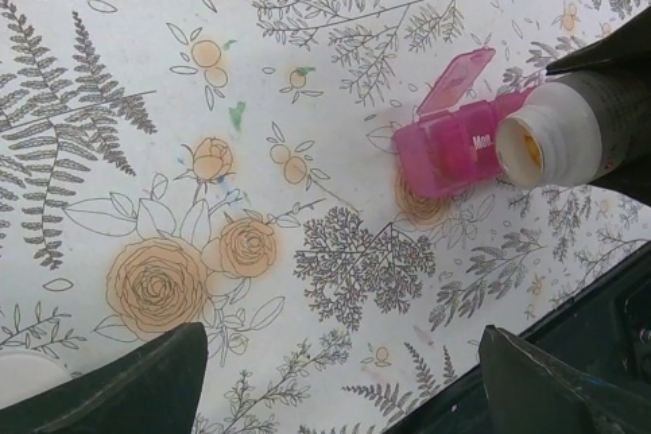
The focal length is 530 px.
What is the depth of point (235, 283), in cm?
22.7
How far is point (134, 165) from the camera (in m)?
0.204
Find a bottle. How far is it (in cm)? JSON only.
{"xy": [591, 121], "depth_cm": 22.2}
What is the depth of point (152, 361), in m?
0.112
